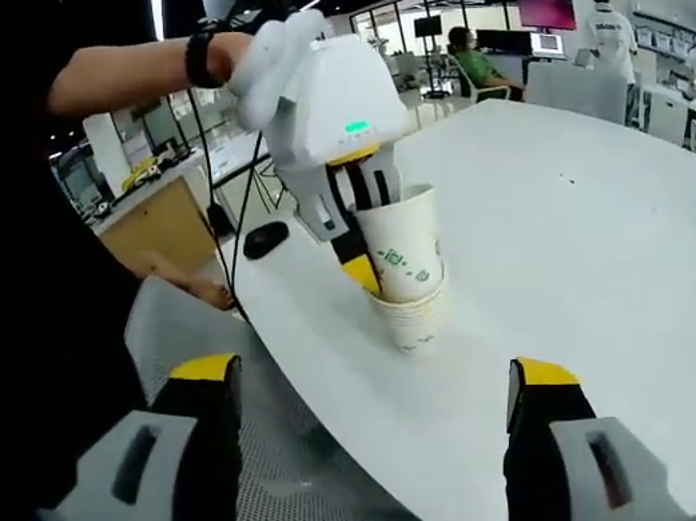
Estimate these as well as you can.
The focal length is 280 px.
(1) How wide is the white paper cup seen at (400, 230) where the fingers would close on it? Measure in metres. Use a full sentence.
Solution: The white paper cup seen at (400, 230) has a width of 0.055m.
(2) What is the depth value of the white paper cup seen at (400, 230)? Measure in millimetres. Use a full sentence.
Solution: The range from the camera to the white paper cup seen at (400, 230) is 197mm.
